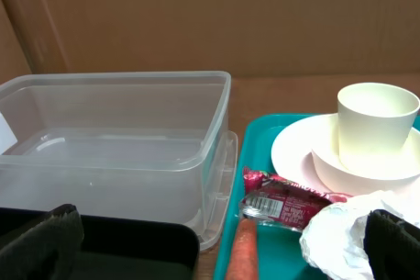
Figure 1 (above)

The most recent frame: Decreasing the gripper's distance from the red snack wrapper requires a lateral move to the right.
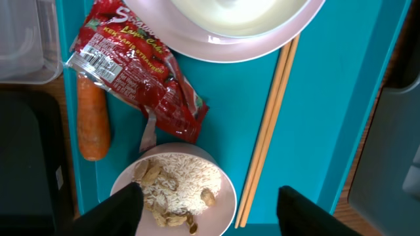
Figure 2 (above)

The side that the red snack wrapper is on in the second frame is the left.
